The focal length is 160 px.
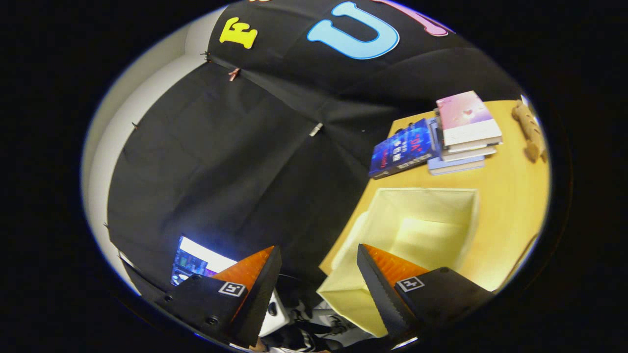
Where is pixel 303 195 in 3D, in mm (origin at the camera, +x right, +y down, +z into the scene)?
(-83, 82, 913)

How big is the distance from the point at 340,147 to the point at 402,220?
792 mm

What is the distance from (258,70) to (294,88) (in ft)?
1.04

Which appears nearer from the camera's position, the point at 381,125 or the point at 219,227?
the point at 219,227

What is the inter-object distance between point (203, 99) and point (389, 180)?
3.886 feet

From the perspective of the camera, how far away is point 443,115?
33.0 cm

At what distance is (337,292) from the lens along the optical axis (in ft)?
0.86

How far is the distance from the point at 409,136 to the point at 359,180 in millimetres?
623

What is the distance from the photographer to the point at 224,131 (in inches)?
30.14

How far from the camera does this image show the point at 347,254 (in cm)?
27.4

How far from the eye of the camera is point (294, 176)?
0.91 meters

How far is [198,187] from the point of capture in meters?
0.69

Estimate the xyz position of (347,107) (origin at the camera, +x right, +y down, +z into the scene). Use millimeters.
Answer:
(168, -511, 841)

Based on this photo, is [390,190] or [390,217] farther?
[390,217]

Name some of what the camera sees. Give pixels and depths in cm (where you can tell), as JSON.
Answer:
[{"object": "black cloth wall", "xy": [221, 162], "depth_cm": 75.0}, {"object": "box", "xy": [471, 216]}, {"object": "pale wall", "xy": [113, 142]}, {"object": "lit screen", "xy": [196, 262]}, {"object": "table", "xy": [510, 186]}]

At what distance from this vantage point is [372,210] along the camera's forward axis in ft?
0.97

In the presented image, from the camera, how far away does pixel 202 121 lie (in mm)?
707

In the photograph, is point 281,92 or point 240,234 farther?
point 281,92
